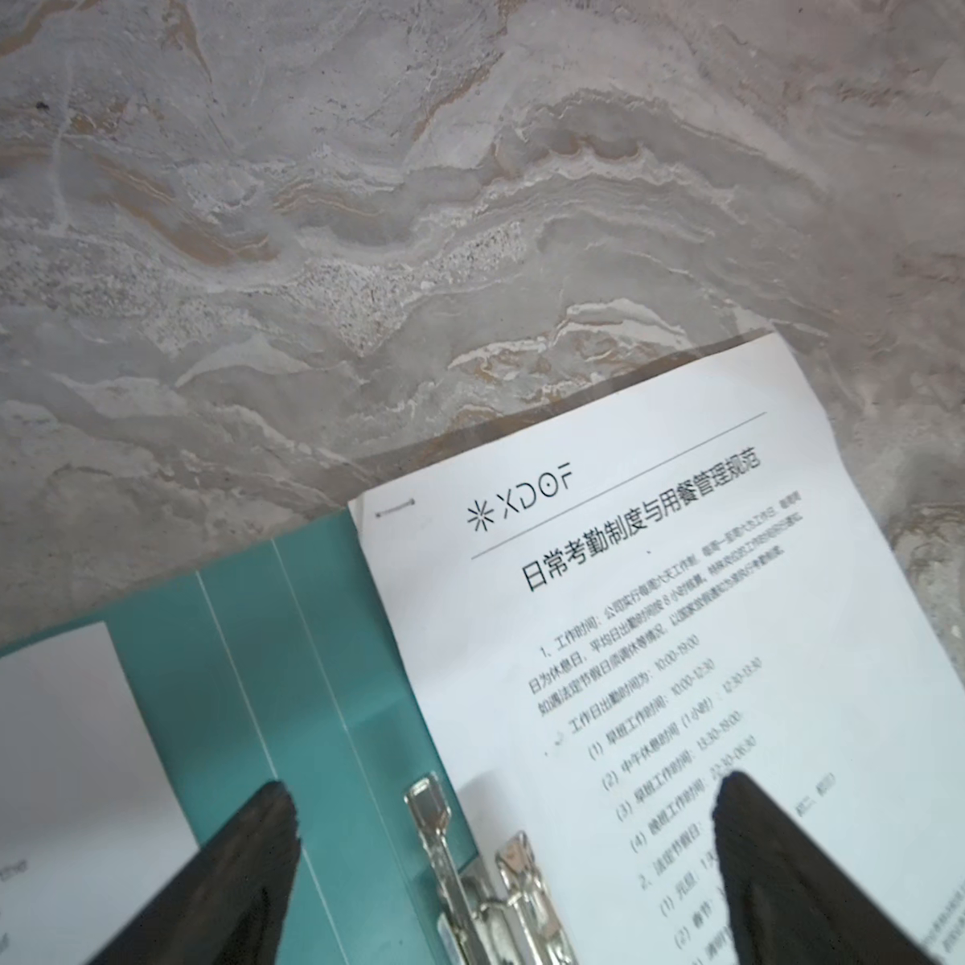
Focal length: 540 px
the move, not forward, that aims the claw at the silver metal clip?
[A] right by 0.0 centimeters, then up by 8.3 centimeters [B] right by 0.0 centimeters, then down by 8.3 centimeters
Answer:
[B]
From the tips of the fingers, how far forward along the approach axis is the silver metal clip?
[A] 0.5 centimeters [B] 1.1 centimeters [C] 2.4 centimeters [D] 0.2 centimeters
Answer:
[C]
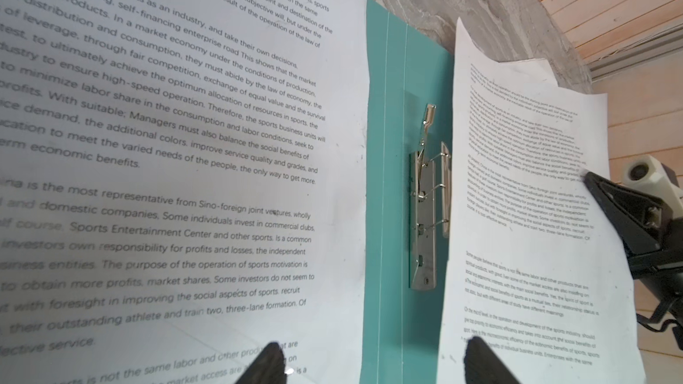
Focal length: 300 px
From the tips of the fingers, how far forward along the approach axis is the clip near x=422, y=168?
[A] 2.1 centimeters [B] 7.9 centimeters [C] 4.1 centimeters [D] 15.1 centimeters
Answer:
[D]
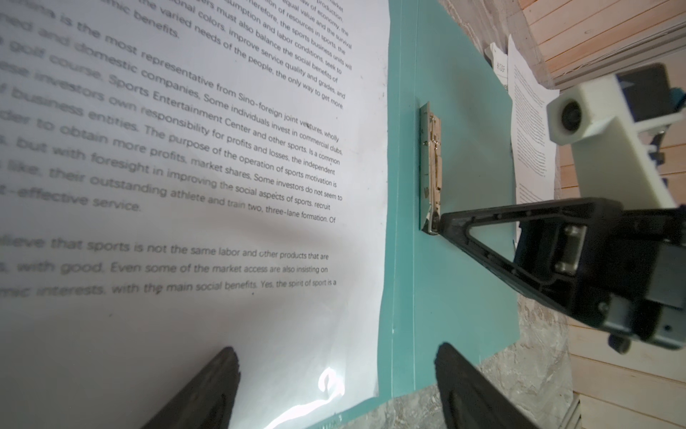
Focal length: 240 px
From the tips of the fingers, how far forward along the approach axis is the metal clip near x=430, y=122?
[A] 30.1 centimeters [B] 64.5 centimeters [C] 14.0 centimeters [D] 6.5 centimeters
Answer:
[C]
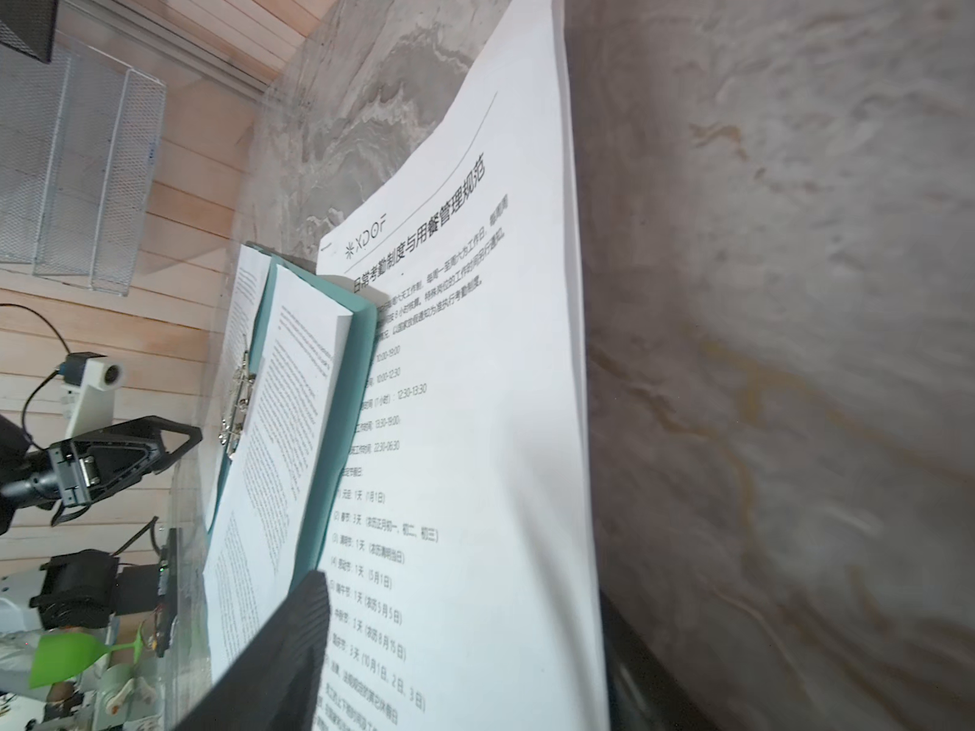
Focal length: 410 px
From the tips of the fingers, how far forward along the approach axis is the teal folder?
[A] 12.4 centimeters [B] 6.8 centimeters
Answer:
[A]
